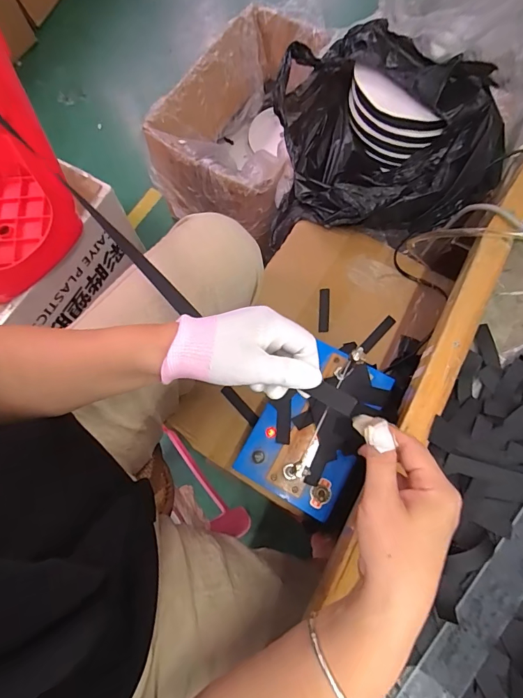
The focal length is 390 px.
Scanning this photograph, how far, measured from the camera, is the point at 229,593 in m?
0.430

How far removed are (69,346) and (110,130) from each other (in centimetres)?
143.1

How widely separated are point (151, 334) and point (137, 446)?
0.221 metres

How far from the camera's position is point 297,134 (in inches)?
27.68

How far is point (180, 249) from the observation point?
0.474 m

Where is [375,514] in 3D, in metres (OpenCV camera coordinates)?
(0.073, 0.106, 0.252)

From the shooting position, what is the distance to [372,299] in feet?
2.017

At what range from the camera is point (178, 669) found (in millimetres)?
390

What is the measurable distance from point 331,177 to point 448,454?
511 mm

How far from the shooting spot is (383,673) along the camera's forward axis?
0.236 metres

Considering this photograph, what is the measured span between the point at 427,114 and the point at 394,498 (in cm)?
57.0

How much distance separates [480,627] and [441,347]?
23.3 cm

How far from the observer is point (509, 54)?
1.832 ft

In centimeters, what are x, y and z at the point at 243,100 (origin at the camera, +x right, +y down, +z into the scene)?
(-5.1, -68.0, 107.8)

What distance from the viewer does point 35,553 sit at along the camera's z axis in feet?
0.735

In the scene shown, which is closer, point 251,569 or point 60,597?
point 60,597

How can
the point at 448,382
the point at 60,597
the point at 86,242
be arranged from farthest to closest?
the point at 86,242
the point at 448,382
the point at 60,597

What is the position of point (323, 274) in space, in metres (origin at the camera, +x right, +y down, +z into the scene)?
(0.099, -0.118, 0.625)

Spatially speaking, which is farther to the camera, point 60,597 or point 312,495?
point 312,495

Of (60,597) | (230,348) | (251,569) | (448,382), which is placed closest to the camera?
(60,597)

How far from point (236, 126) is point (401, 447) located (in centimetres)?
110.7

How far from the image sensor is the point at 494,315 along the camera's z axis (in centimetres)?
39.7
